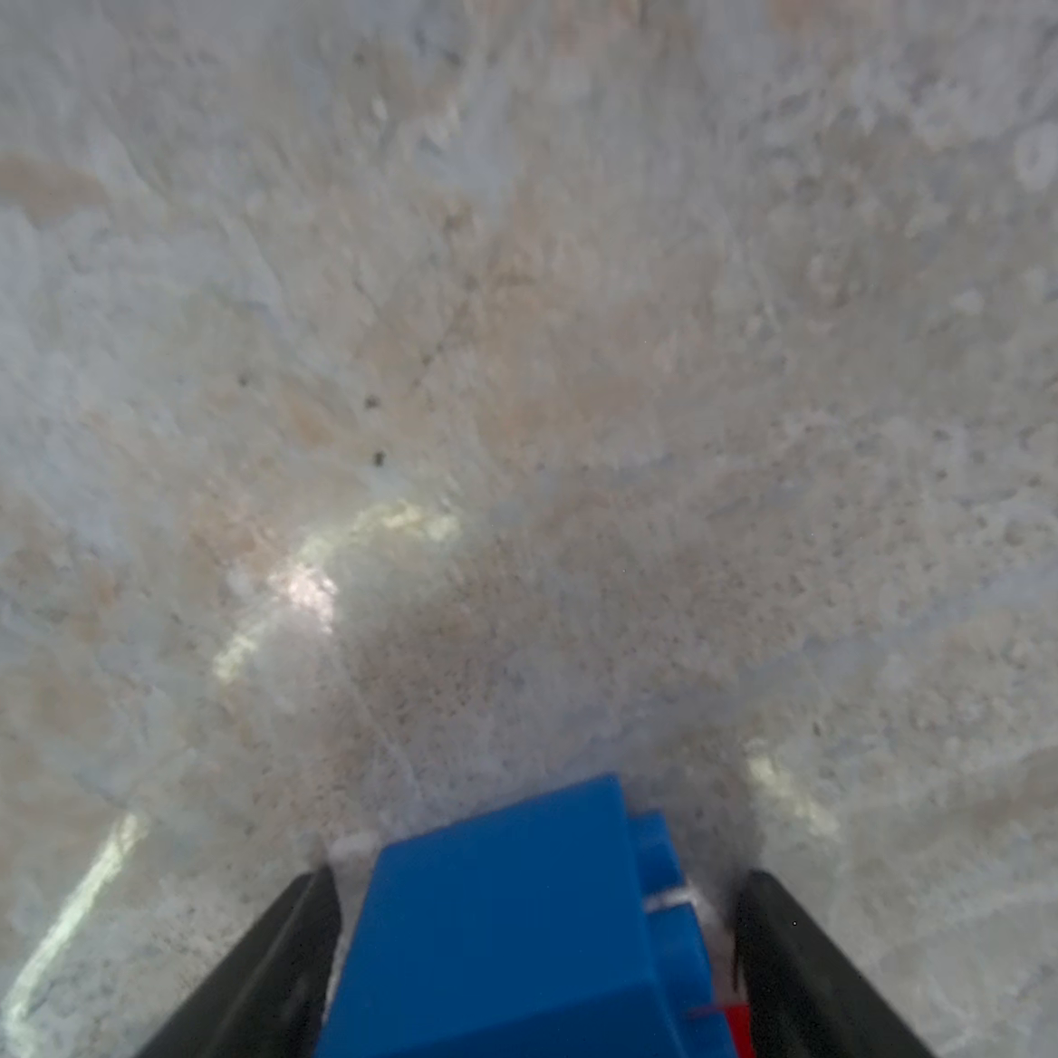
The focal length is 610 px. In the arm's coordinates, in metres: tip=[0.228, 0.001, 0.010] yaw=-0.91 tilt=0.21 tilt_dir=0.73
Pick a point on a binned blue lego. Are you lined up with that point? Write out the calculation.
Binned blue lego: pixel (516, 979)
Going straight down, the gripper lands at: (532, 895)
Error right in the picture ≈ -0.002 m
Error up in the picture ≈ 0.015 m, after correcting for the viewing angle (in raw pixels, the point is below the landing spot)
Picture right, in the arm's axes = (cos(yaw), sin(yaw)) = (cos(-0.91), sin(-0.91)) = (0.614, -0.790)
Picture up, in the arm's axes = (-sin(yaw), cos(yaw)) = (0.790, 0.614)
Move = error right × picture right + error up × picture up = -0.002 × (0.614, -0.790) + 0.015 × (0.790, 0.614) = (0.011, 0.011) m
Goal = tip + move = (0.228, 0.001) + (0.011, 0.011) = (0.239, 0.012) m
Distance to move = √(0.011² + 0.011²) = 0.016 m
Lined up (within 0.02 m)? 0.016 < 0.02, so yes
